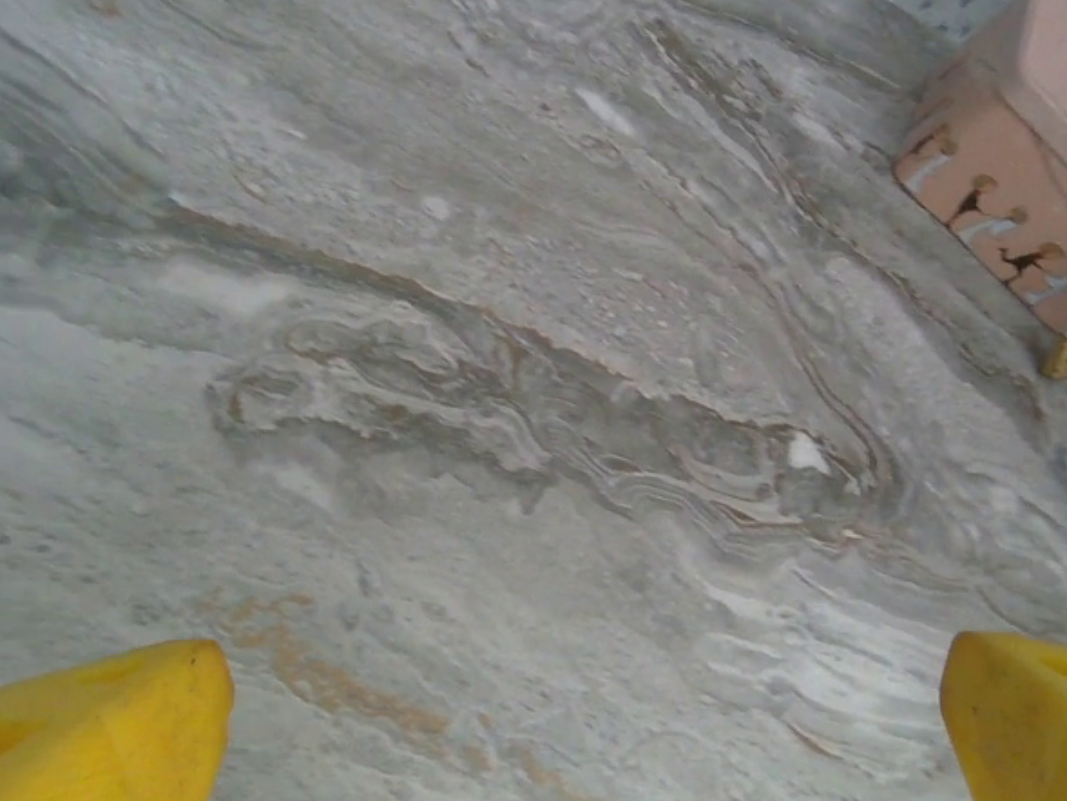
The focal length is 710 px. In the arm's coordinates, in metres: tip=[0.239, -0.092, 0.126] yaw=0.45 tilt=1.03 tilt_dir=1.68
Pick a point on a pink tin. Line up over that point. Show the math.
Pink tin: at (1020, 154)
Going straight down, the gripper lands at: (370, 730)
Gap right in the picture ~ 0.305 m
Gap up in the picture ~ 0.300 m
Picture right, in the arm's axes = (cos(yaw), sin(yaw)) = (cos(0.45), sin(0.45)) = (0.900, 0.435)
Picture up, in the arm's axes = (-sin(yaw), cos(yaw)) = (-0.435, 0.900)
Move = gap right * picture right + gap up * picture up = 0.305 * (0.900, 0.435) + 0.300 * (-0.435, 0.900) = (0.144, 0.403) m
New position = tip + move = (0.239, -0.092) + (0.144, 0.403) = (0.383, 0.311) m
Distance to move = sqrt(0.144**2 + 0.403**2) = 0.428 m
Lined up before moving (within 0.02 m)? 0.428 >= 0.02, so no
